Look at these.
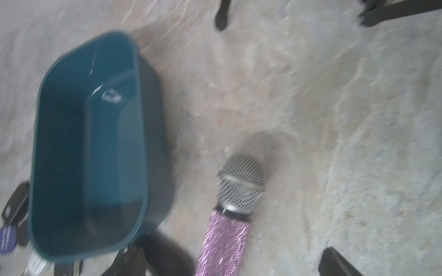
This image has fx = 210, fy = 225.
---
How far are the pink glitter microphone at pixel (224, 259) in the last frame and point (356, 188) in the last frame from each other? About 14 centimeters, straight-line.
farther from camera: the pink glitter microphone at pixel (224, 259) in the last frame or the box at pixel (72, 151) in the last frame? It's the box.
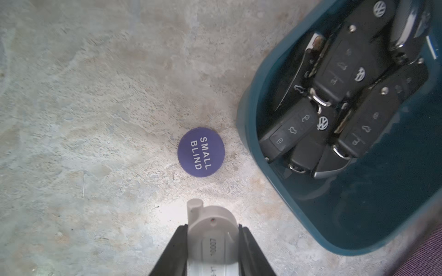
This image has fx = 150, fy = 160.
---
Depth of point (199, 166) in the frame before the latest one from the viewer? That's 26 centimeters.
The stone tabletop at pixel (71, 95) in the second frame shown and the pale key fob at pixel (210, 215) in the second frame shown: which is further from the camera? The stone tabletop is farther.
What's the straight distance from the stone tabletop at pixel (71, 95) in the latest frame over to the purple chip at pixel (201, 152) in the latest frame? ~12 centimeters
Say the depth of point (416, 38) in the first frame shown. I'd say 21 centimeters.
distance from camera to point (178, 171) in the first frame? Roughly 27 centimeters from the viewpoint.
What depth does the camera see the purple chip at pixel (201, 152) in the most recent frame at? It's roughly 15 centimeters from the lens.
